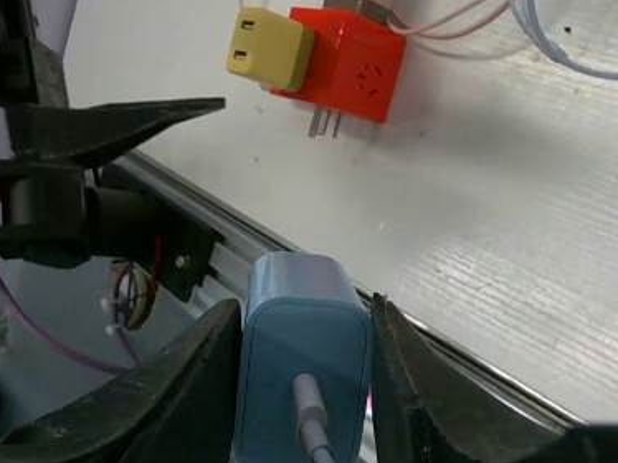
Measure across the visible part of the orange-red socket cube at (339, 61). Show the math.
Real size ≈ 5.9 cm
Opposite edges: (327, 108), (353, 12)
Apparent size = sqrt((353 - 327)^2 + (108 - 12)^2) = 99 px
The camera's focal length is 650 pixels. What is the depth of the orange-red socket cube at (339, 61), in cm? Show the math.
Depth = focal length * real size / apparent size = 650 * 5.9 / 99 = 38.7 cm
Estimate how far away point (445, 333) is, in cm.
39.5
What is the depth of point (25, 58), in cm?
28.3
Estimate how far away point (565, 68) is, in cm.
35.4
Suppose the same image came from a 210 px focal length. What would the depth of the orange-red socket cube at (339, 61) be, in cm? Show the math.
Depth = focal length * real size / apparent size = 210 * 5.9 / 99 = 12.5 cm
